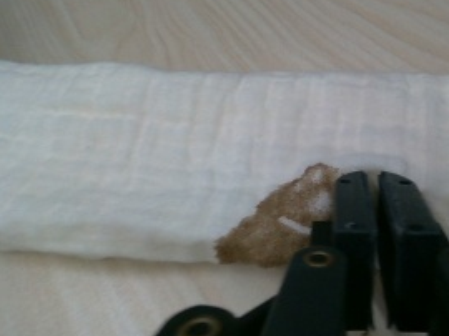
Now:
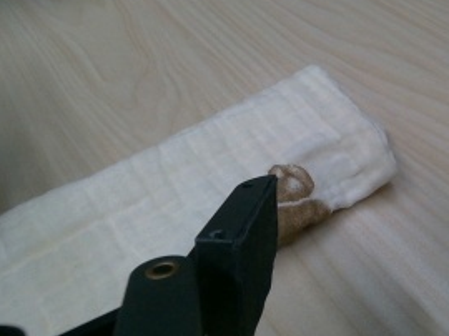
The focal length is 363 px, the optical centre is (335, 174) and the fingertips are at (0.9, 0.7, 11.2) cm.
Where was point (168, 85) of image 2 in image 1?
[157, 46]
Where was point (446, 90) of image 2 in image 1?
out of view
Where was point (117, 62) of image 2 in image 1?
[99, 16]
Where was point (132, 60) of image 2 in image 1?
[117, 14]
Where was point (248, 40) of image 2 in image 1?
out of view
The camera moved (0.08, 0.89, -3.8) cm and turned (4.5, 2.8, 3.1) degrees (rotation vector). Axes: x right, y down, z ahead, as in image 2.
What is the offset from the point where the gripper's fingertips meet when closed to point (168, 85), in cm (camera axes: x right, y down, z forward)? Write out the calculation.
In image 1: (157, 46)
Lens distortion: small
Without the rotation = (157, 46) rotated by (-4.5, -2.8, -3.1) degrees = (133, 85)
Parallax in x = 133 − 168 = -35 px
Pixels from centre = 133 − 335 = -202 px
Depth = (focal length × move right − pixels from centre × move ahead) / parallax = (363 × 0.08 − (-202) × (-3.8)) / (-35) = (29.04 − 767.6) / (-35) = -738.56 / (-35) = 21.1 cm
Right of the camera = (x − centre x) × depth / focal length = (168 − 335) × 21.1 / 363 = -9.7 cm
Down from the camera = (y − centre y) × depth / focal length = (85 − 174) × 21.1 / 363 = -5.2 cm
From the fingertips = (right, down, depth) − fingertips = (-9.7, -5.2, 21.1) − (0.9, 0.7, 11.2) = (-10.6, -5.9, 9.9) cm
Between the fingers? no
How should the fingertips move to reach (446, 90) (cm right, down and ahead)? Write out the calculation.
In image 1: out of view, so can't triangulate
Depth by eye ≈ 19.7 cm
Right of the camera = (x − centre x) × depth / focal length = (446 − 335) × 19.7 / 363 = 6.0 cm
Down from the camera = (y − centre y) × depth / focal length = (90 − 174) × 19.7 / 363 = -4.6 cm
From the fingertips = (right, down, depth) − fingertips = (6.0, -4.6, 19.7) − (0.9, 0.7, 11.2) = (5.1, -5.3, 8.5) cm
Between the fingers? no
